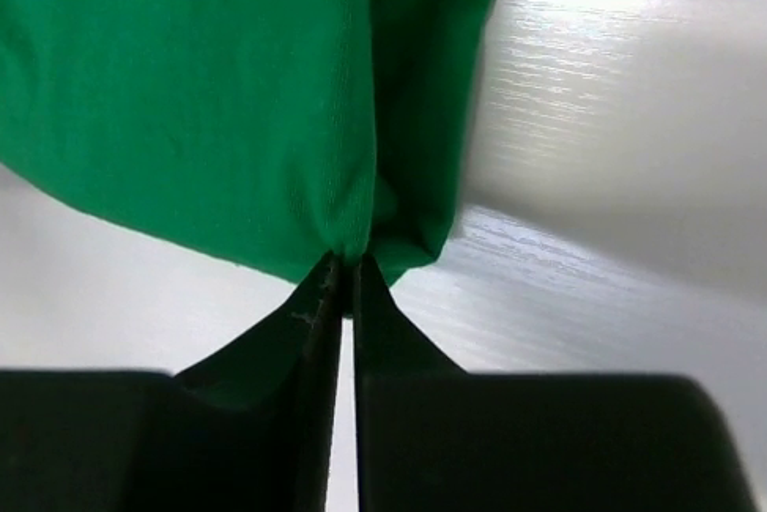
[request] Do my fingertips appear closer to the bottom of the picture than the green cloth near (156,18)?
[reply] Yes.
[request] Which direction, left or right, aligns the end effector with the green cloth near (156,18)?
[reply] Left.
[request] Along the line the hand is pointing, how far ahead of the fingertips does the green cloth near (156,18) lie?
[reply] 0.047 metres.
